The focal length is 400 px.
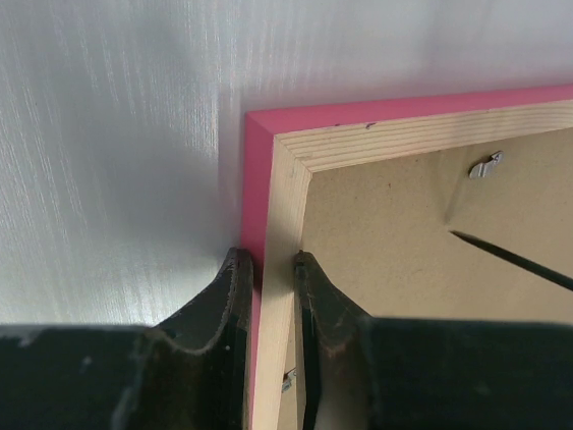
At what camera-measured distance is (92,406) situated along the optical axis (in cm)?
3.0

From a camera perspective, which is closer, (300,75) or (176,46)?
(176,46)

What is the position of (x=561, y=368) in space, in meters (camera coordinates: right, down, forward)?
(0.023, 0.013, 0.033)

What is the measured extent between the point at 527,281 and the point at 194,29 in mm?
287

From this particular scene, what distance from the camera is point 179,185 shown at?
0.402 feet

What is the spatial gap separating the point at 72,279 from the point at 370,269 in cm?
11.9

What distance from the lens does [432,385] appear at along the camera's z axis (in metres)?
0.032

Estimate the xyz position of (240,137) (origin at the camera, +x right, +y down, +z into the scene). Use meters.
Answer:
(-0.014, -0.024, 0.125)

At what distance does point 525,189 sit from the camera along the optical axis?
8.41 inches

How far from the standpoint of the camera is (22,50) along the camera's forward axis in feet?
0.280

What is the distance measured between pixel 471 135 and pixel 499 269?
13.2 cm

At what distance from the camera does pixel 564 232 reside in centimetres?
27.6

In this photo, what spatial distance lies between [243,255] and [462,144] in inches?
3.67

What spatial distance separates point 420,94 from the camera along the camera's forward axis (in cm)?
15.5

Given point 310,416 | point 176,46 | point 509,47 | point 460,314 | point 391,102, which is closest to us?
point 310,416

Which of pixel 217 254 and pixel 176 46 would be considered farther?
pixel 217 254

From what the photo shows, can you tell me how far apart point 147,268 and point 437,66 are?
129mm

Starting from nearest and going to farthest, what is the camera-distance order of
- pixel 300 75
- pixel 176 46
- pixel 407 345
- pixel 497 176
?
pixel 407 345 < pixel 176 46 < pixel 300 75 < pixel 497 176

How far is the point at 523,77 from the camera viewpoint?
18.2cm

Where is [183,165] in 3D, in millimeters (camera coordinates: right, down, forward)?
(-31, -15, 120)

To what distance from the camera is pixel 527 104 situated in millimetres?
162

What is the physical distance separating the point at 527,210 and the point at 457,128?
115mm
